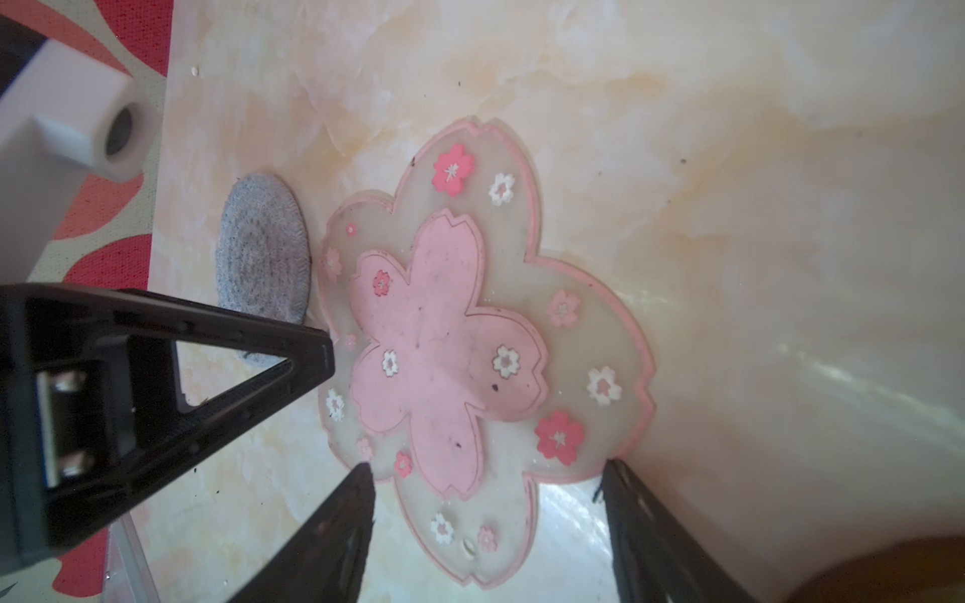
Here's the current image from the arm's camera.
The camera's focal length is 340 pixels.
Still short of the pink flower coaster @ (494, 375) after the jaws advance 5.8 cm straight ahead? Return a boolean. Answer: false
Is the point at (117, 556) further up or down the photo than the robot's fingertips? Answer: down
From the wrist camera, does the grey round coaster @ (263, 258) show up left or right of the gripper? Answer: left
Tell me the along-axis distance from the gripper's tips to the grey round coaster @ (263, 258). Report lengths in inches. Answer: 4.6
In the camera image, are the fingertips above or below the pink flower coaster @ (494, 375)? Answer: below
